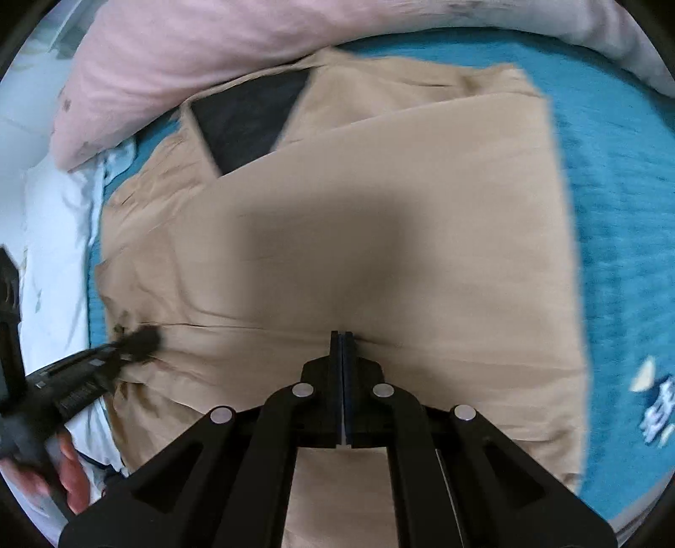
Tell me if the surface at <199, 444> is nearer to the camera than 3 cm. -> no
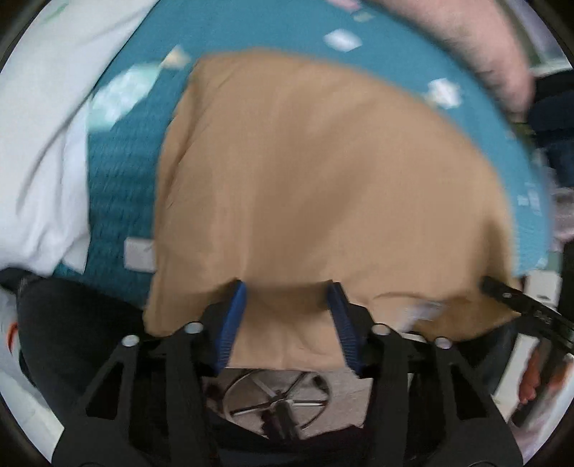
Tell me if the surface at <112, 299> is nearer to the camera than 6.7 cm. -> no
